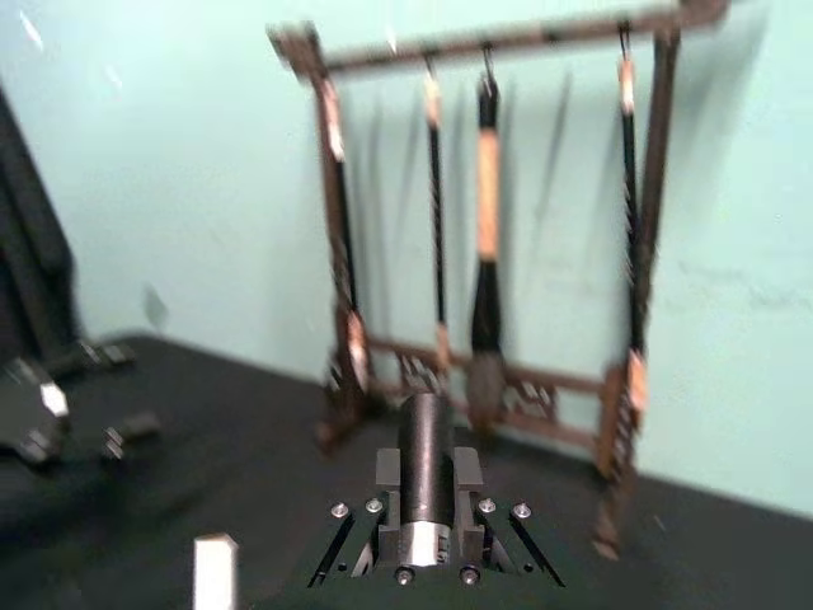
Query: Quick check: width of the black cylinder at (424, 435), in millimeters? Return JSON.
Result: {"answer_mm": 16}
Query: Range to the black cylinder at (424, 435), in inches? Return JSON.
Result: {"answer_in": 6.3}
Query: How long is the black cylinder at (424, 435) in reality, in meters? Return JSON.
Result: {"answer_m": 0.041}
